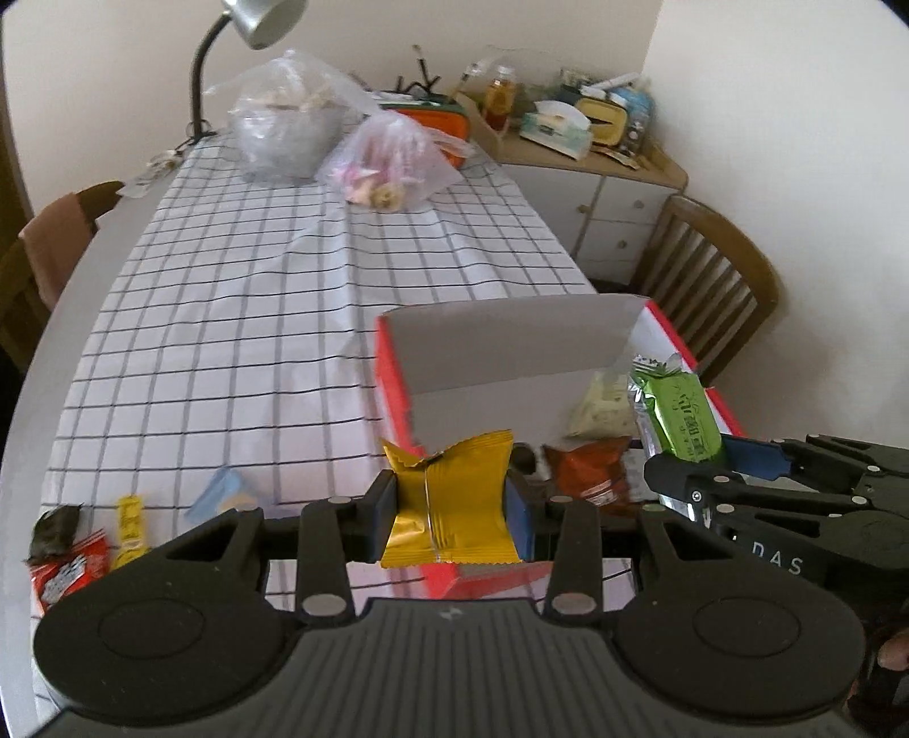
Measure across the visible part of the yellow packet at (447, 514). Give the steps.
Actual size ≈ 4.2 cm
Edges: (444, 450), (450, 563)
Size in the image = √((450 - 444)² + (563 - 450)²) = 113 px
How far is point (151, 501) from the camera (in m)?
0.292
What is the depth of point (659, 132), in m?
1.016
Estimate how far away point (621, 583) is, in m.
0.314
